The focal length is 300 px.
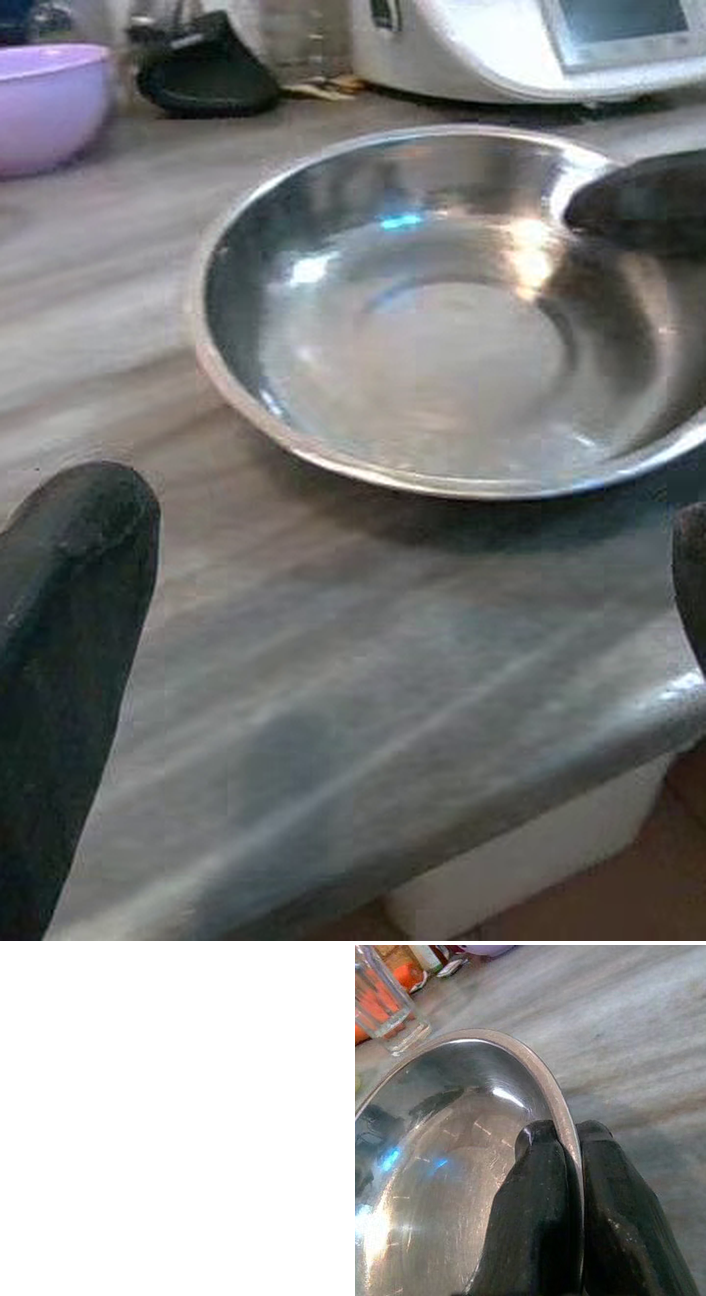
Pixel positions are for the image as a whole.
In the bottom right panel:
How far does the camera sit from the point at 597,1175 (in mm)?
67

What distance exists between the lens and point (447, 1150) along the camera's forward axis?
16.3 cm

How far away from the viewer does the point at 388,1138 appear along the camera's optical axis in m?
0.173

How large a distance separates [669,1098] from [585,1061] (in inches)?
2.01

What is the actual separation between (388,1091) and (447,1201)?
2.69 inches

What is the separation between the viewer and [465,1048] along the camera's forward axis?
0.135m

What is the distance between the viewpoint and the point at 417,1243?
149mm

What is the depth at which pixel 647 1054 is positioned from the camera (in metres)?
0.131

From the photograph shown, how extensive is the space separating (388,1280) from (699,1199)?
14.4 centimetres

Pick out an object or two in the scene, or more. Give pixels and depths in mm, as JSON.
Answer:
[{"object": "steel bowl", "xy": [435, 1164], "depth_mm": 164}]

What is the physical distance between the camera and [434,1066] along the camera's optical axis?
0.153 m

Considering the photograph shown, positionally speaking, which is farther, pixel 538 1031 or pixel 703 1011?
pixel 538 1031

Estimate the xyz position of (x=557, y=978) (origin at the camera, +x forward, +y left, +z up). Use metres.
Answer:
(0.234, -0.021, 0.113)

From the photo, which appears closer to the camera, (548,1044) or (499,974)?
(548,1044)

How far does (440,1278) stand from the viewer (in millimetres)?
131

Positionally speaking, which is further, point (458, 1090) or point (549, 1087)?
point (458, 1090)

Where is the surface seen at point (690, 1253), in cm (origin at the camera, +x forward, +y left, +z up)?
(7.7, -4.2, -3.5)

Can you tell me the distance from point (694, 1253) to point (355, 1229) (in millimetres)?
167
